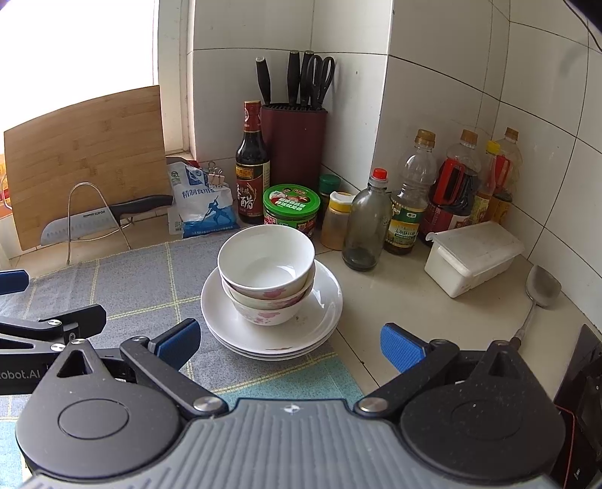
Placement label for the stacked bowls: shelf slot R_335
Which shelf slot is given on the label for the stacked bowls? The label gives shelf slot R_335.
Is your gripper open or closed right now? My gripper is open, with its blue-padded fingers spread wide apart.
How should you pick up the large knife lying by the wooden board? By its black handle, avoiding the blade
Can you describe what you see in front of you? I see a tiled kitchen counter corner with stacked bowls and plates on a cloth, surrounded by bottles, jars, a knife block, a cutting board and a ladle.
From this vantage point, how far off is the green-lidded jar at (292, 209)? Approx. 48.0 cm
